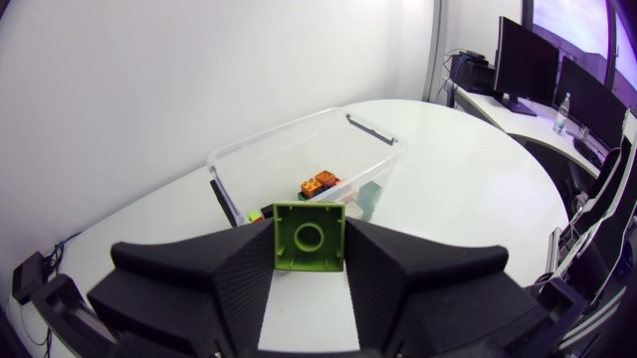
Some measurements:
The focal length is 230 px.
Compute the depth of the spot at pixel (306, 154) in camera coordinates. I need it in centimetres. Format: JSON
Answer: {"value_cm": 45.1}
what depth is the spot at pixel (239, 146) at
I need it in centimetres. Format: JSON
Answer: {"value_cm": 36.2}
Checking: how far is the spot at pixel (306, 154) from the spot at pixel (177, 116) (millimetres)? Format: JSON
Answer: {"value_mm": 353}
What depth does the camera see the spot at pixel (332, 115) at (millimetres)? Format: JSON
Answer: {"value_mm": 450}
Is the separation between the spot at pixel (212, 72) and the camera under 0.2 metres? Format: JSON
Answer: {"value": false}
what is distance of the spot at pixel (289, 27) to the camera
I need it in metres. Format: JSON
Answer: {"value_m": 0.590}
